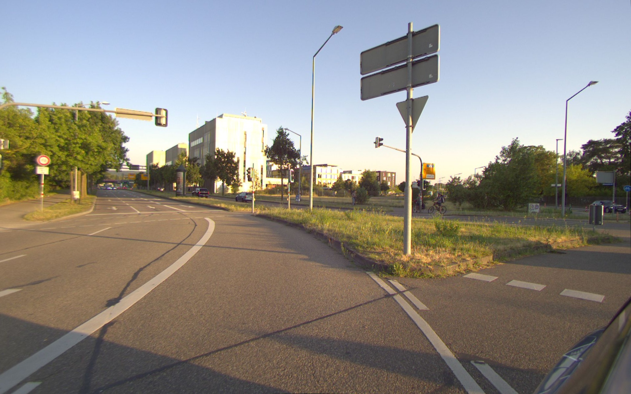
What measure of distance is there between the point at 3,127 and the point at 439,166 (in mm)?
34888

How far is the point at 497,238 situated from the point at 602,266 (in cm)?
284

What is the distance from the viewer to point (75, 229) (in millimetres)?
13314

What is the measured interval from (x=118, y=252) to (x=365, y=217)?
1101 centimetres

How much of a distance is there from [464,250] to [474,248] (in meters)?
0.40

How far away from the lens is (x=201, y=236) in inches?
447

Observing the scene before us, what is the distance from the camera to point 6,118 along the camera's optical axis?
2362cm

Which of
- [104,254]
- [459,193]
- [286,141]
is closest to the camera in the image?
[104,254]

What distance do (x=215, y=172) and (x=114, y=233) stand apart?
63091 millimetres

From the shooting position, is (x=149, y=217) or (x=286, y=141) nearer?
(x=149, y=217)

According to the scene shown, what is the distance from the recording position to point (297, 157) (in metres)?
50.3

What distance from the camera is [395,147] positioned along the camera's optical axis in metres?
28.4

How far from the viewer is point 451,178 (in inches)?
2690

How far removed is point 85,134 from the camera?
92.0 ft

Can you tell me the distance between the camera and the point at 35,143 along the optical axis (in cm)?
2484

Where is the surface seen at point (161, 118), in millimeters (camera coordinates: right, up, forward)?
(-8342, 4022, 18127)

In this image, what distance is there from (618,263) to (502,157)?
32245 mm

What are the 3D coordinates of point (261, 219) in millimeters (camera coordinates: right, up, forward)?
(-2701, -1370, 17785)

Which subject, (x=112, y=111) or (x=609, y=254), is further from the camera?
(x=112, y=111)

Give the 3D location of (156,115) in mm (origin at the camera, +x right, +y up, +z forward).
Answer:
(-8473, 4100, 17848)

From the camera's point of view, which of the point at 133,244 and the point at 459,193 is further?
the point at 459,193

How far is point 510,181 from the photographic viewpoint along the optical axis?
35521 mm

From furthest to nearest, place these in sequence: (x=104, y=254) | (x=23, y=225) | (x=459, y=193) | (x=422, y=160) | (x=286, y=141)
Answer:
(x=286, y=141), (x=459, y=193), (x=422, y=160), (x=23, y=225), (x=104, y=254)
